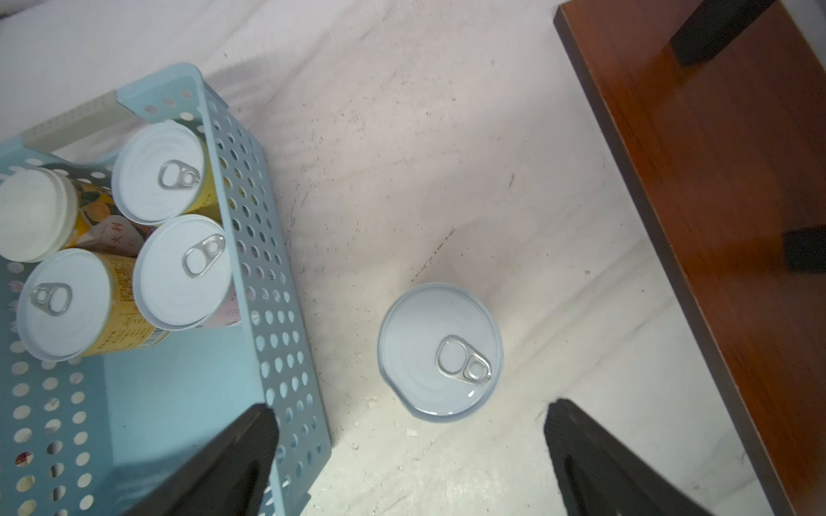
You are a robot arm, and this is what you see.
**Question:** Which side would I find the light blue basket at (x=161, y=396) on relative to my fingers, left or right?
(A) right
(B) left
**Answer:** B

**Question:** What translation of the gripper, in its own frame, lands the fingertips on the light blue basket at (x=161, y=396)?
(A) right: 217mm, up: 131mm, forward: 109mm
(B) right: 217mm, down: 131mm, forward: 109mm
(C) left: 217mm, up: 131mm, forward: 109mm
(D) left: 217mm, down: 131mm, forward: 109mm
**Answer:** D

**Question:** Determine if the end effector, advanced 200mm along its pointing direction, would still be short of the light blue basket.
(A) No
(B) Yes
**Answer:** A

